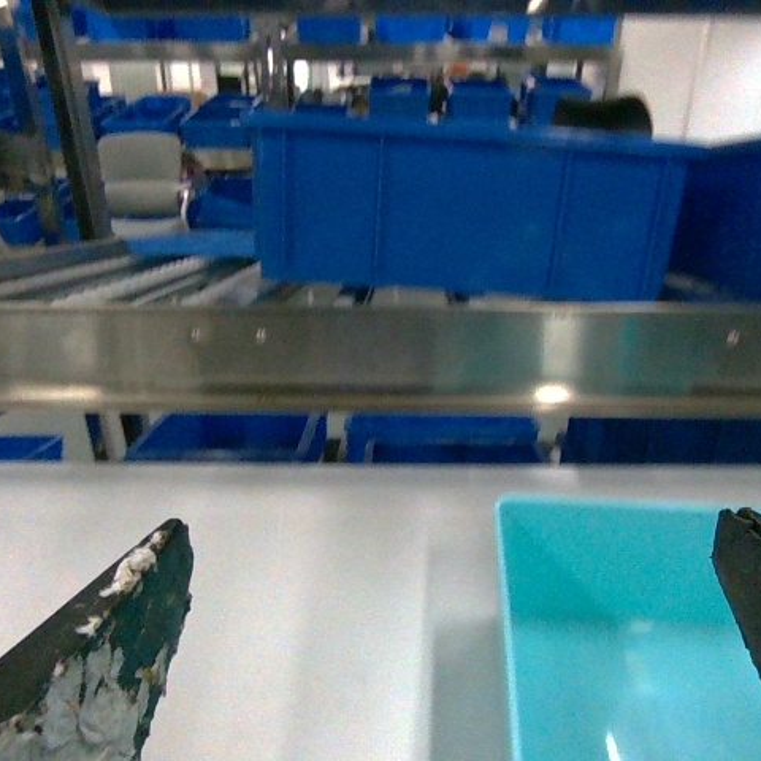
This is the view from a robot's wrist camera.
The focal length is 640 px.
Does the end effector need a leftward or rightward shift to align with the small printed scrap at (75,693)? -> left
